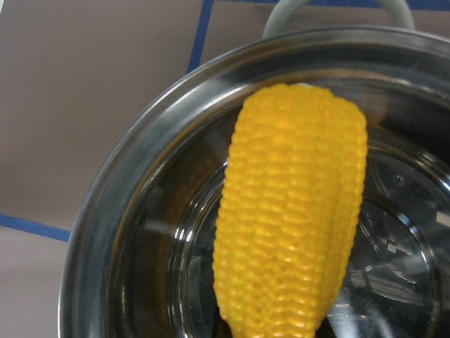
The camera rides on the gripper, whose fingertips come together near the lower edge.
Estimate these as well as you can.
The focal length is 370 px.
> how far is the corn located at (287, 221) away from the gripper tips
Looks like 58 millimeters.
